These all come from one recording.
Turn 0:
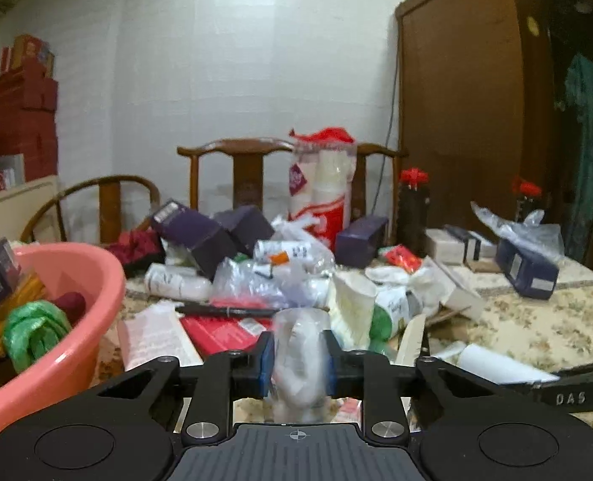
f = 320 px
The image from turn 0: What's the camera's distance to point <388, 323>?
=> 31.0 centimeters
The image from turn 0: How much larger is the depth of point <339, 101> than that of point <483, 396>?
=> 135.0 centimeters
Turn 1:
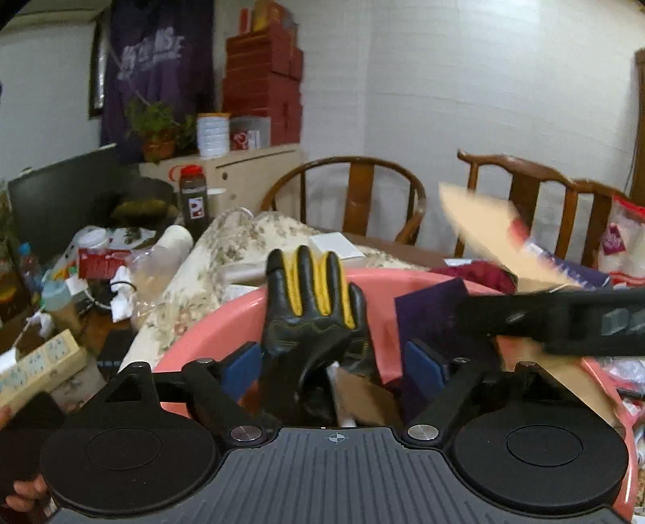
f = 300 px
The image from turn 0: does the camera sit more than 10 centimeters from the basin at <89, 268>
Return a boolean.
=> True
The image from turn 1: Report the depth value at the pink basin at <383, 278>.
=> 31.9 centimeters
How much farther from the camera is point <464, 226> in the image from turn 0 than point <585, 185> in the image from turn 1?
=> 34.1 centimeters
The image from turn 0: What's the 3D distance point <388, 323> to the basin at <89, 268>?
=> 33.0 centimeters
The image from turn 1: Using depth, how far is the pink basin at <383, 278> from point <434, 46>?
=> 128.9 centimeters
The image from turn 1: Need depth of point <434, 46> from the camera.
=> 101.0 centimeters
